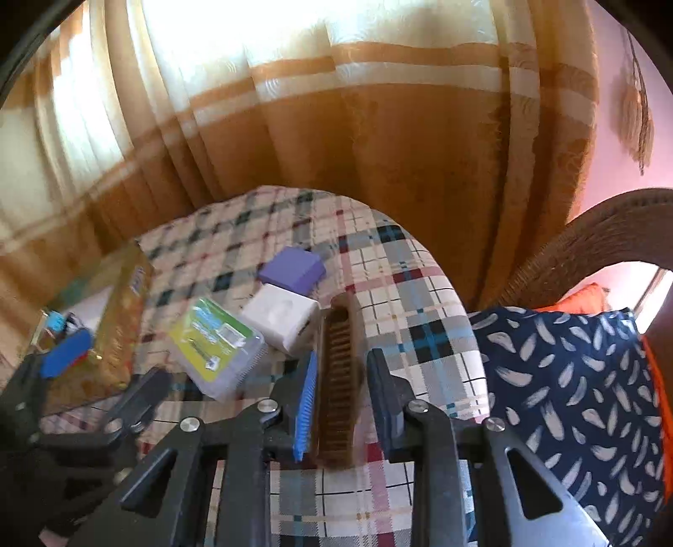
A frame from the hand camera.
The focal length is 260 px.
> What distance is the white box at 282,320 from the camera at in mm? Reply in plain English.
160mm.
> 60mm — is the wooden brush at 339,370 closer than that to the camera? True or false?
False
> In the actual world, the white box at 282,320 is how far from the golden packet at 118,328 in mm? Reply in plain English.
Approximately 176mm.
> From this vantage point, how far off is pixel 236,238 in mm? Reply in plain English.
Close to 280mm.
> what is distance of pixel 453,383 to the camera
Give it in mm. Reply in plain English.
Around 120mm.
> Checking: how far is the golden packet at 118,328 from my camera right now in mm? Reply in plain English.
Approximately 177mm.
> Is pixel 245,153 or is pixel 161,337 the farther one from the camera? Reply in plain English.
It's pixel 245,153.
